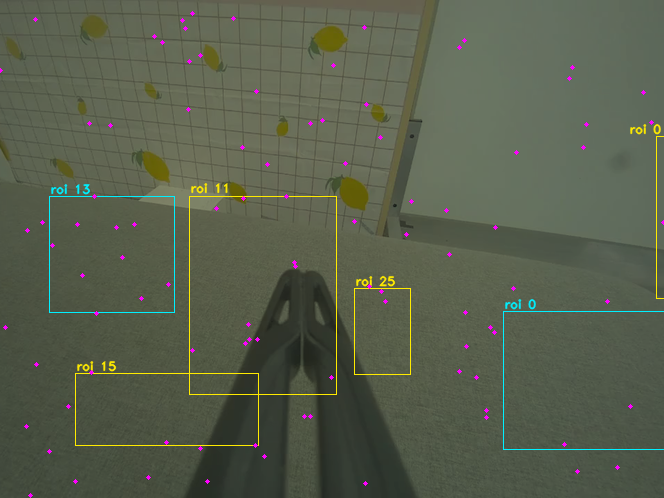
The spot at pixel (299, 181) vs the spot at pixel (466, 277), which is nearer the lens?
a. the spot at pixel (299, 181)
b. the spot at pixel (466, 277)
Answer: b. the spot at pixel (466, 277)
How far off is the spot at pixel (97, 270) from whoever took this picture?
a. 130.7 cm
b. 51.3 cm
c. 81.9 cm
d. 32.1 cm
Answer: d. 32.1 cm
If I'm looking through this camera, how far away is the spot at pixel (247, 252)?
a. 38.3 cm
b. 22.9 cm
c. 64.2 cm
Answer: a. 38.3 cm
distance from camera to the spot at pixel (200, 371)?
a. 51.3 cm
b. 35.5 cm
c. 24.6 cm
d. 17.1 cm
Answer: c. 24.6 cm
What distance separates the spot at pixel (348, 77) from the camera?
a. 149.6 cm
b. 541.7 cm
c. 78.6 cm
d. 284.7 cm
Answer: c. 78.6 cm
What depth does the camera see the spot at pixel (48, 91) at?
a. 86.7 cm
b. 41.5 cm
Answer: a. 86.7 cm
